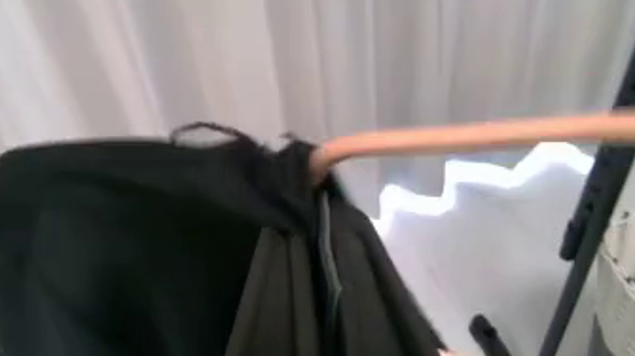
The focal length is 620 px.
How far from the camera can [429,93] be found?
139.8cm

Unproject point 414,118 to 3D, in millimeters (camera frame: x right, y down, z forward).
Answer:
(212, -129, 1419)

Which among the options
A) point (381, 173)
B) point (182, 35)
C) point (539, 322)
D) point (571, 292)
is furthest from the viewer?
point (381, 173)

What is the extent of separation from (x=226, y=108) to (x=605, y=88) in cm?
93.7

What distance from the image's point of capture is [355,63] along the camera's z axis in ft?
4.23

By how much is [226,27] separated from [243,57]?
72mm

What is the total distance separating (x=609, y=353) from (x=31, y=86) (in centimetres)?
105.4

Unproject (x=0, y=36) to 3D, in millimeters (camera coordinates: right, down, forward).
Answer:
(-538, -241, 1027)

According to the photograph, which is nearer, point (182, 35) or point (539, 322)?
point (182, 35)

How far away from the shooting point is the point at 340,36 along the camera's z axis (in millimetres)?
1243

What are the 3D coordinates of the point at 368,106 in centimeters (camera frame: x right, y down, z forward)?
(10.6, -14.9, 135.6)

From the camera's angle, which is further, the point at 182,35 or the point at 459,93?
the point at 459,93

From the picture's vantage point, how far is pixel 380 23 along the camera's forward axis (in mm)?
1249

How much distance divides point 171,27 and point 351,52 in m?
0.36

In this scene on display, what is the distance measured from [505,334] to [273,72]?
28.47 inches

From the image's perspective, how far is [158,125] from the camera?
1.23 m

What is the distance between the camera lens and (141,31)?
1.10 metres

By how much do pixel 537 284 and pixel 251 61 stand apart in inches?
31.26

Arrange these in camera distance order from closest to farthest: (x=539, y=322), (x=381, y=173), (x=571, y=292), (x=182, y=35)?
(x=571, y=292)
(x=182, y=35)
(x=539, y=322)
(x=381, y=173)

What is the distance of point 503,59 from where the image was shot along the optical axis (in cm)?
142.0

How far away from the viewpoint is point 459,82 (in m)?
1.41

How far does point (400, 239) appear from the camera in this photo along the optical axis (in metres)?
1.50

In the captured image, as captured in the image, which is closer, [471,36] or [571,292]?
[571,292]
